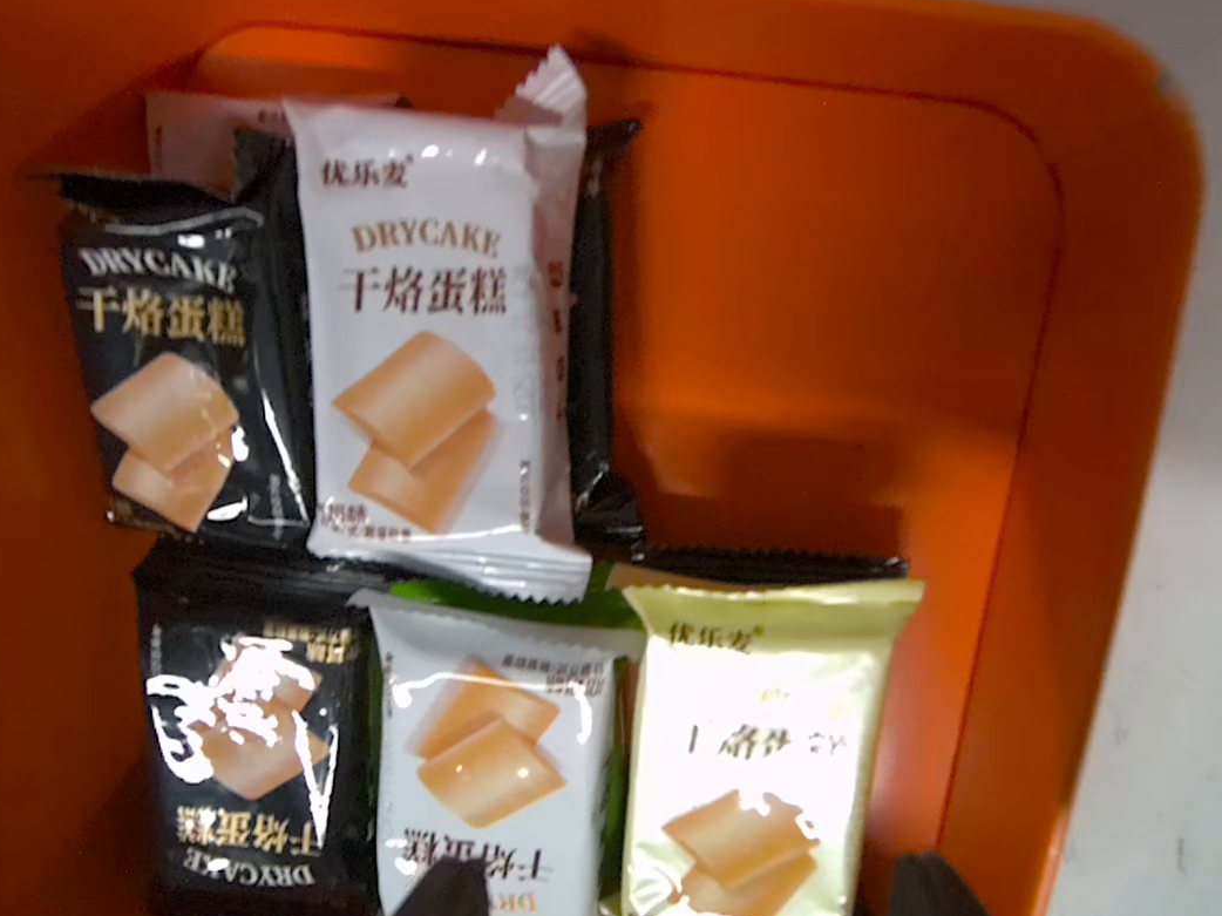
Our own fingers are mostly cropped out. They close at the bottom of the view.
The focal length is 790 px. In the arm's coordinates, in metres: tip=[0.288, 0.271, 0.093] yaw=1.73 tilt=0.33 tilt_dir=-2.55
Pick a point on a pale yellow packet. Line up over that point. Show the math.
Pale yellow packet: pixel (753, 774)
Going straight down, the gripper lands at: (720, 700)
Offset right in the image ≈ 0.006 m
Offset up in the image ≈ -0.013 m
Image right, in the arm's axes = (cos(yaw), sin(yaw)) = (cos(1.73), sin(1.73)) = (-0.159, 0.987)
Image up, in the arm's axes = (-sin(yaw), cos(yaw)) = (-0.987, -0.159)
Move = offset right * image right + offset up * image up = 0.006 * (-0.159, 0.987) + (-0.013) * (-0.987, -0.159) = (0.012, 0.008) m
Goal = tip + move = (0.288, 0.271) + (0.012, 0.008) = (0.300, 0.279) m
Length of the move = sqrt(0.012^2 + 0.008^2) = 0.014 m
Lined up before the move (within 0.02 m)? 0.014 < 0.02, so yes
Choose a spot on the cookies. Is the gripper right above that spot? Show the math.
Cookies: pixel (428, 336)
Going straight down, the gripper lands at: (720, 700)
Offset right in the image ≈ -0.052 m
Offset up in the image ≈ 0.061 m
Image right, in the arm's axes = (cos(yaw), sin(yaw)) = (cos(1.73), sin(1.73)) = (-0.159, 0.987)
Image up, in the arm's axes = (-sin(yaw), cos(yaw)) = (-0.987, -0.159)
Move = offset right * image right + offset up * image up = -0.052 * (-0.159, 0.987) + 0.061 * (-0.987, -0.159) = (-0.052, -0.061) m
Goal = tip + move = (0.288, 0.271) + (-0.052, -0.061) = (0.236, 0.210) m
Length of the move = sqrt((-0.052)^2 + (-0.061)^2) = 0.080 m
Lined up (within 0.02 m)? 0.080 >= 0.02, so no
